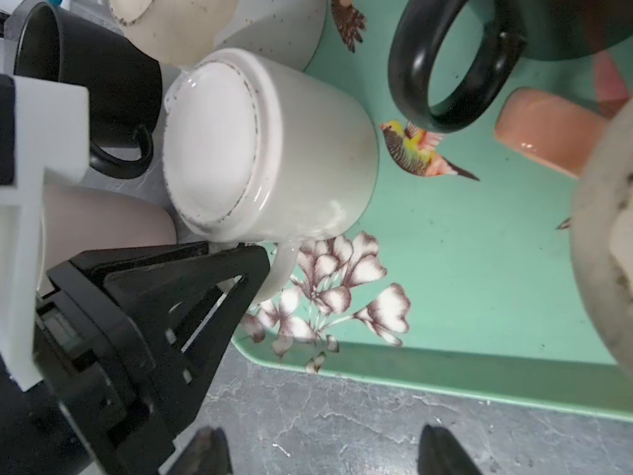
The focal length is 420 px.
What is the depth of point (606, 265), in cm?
8.5
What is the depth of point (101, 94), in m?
0.27
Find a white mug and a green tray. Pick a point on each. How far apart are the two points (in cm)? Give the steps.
White mug: pixel (270, 141), depth ≈ 17.2 cm
Green tray: pixel (500, 337), depth ≈ 18.6 cm
Difference in the image plane ≈ 12.8 cm
Depth difference = 18.6 - 17.2 = 1.4 cm
Distance = √(difference in the image plane² + depth difference²) = √(12.8² + 1.4²) = 12.9 cm
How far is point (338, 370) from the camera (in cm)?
22.4
